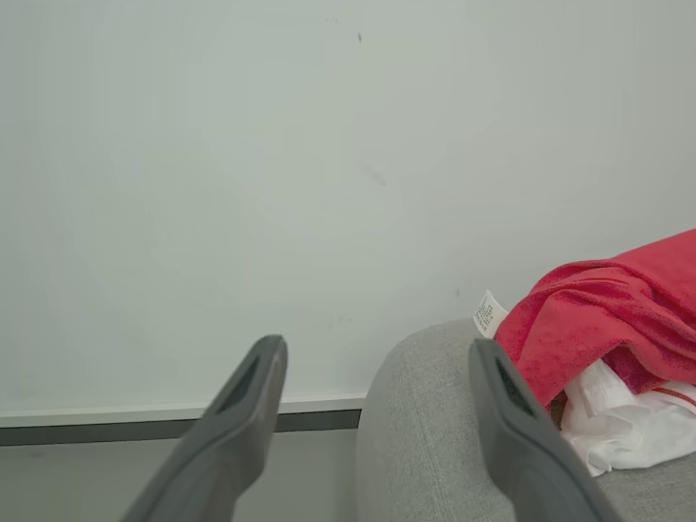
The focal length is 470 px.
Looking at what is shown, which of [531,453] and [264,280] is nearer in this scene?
[531,453]

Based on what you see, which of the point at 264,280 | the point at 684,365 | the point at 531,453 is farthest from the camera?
the point at 264,280

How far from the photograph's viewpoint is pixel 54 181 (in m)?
0.625

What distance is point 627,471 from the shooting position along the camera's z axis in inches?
9.66

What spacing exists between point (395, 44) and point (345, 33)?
0.197 feet

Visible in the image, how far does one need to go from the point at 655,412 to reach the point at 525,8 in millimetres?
505

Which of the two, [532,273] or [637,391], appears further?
[532,273]

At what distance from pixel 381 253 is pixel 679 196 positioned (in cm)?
44.6

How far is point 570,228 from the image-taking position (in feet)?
2.199

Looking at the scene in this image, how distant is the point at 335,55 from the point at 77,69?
11.74 inches

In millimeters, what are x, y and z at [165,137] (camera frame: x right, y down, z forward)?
(-225, -150, 612)

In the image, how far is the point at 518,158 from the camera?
2.077 ft

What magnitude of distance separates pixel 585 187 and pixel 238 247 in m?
0.493

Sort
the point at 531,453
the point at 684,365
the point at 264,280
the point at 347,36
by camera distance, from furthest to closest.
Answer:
1. the point at 264,280
2. the point at 347,36
3. the point at 684,365
4. the point at 531,453

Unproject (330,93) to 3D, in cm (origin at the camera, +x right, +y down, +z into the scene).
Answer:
(-2.1, -20.2, 60.0)

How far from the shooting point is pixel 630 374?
0.833ft

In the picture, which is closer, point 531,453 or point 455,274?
point 531,453

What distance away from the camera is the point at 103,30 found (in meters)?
0.570

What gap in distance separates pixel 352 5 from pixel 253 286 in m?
0.377

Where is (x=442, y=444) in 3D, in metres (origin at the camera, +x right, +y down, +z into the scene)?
(0.066, 0.129, 0.312)

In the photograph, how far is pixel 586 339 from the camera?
0.779 ft

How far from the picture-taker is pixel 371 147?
0.623 metres

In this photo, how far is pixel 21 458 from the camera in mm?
743
